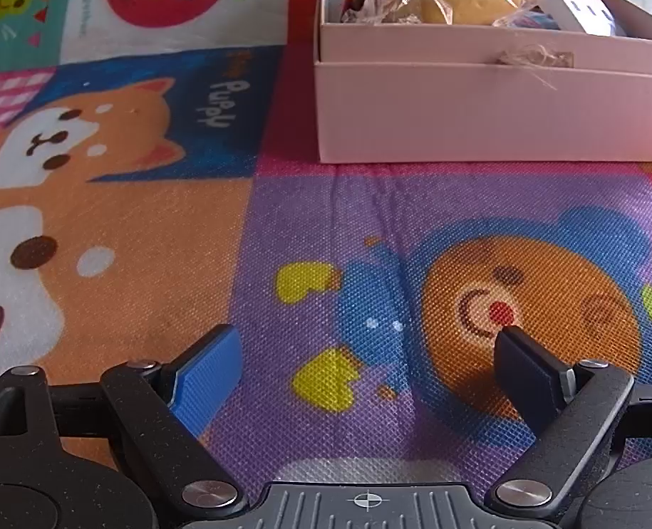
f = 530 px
Estimate, in the real 3D scene, the distance from the surface at (380, 115) to the surface at (623, 228). A rough figure will do.
I get 12 cm.

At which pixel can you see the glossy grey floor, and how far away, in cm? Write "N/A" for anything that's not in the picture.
N/A

In this image, is the surface at (21, 238) over 30 cm away from the camera? (Y/N)
N

Point to the play mat. Write "N/A" for anything that's not in the picture.
(293, 253)

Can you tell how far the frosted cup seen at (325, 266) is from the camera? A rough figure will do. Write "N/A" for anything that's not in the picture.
N/A

So how far away from us is the pink box seen at (507, 110) in this picture? A rough figure will do. Write "N/A" for anything that's not in the picture.
Around 23 cm.

